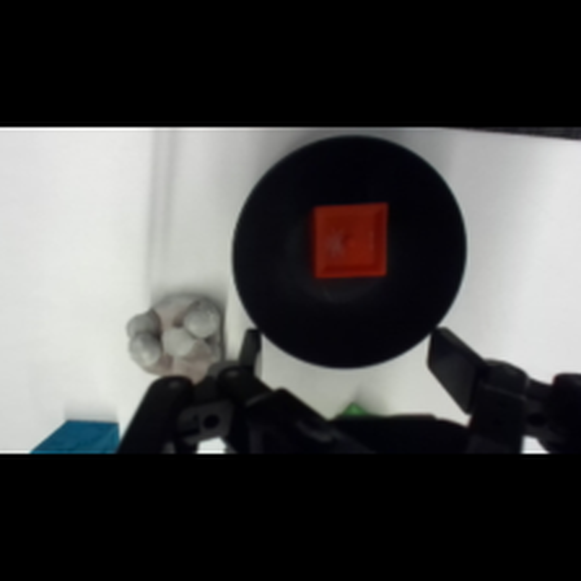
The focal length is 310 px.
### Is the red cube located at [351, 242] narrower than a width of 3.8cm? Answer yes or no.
No

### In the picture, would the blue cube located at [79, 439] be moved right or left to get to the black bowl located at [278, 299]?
right

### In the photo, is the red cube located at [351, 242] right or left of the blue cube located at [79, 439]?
right

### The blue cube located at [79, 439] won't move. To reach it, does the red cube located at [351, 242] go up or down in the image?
down

